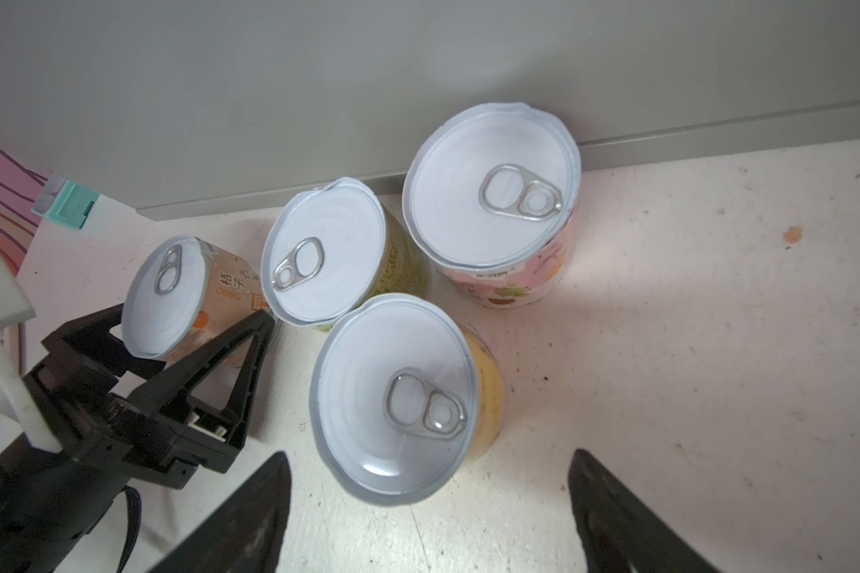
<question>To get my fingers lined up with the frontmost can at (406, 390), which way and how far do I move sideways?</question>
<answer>6 mm left</answer>
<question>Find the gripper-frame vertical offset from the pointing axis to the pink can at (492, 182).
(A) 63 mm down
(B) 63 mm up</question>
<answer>B</answer>
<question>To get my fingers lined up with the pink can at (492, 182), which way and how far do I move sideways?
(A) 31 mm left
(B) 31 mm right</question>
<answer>B</answer>
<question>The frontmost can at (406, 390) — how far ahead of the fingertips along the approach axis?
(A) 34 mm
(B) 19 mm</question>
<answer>A</answer>
